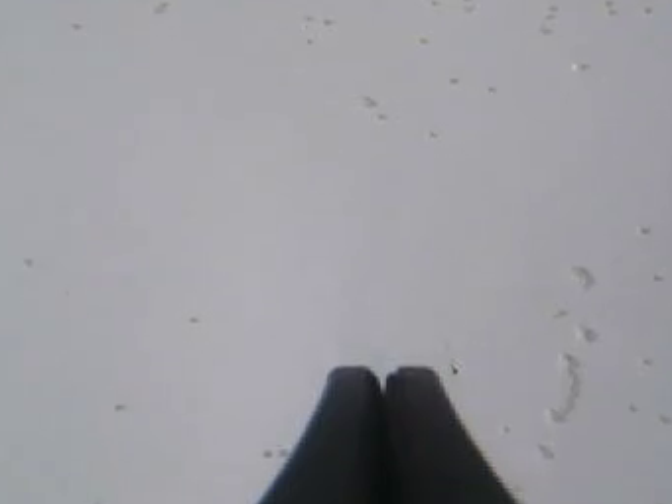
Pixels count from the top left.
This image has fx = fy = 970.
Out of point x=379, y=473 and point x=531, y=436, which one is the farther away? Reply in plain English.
It would be point x=531, y=436.
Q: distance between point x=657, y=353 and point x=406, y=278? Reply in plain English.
That's roughly 7.0cm.
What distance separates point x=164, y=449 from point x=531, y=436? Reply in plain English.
Roughly 10.4cm.
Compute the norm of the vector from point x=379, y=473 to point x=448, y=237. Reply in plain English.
18.5cm
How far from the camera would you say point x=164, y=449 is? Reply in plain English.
That's 28.5cm.
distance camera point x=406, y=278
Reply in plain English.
Estimated at 27.4cm.
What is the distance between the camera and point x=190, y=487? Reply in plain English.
28.2cm from the camera.
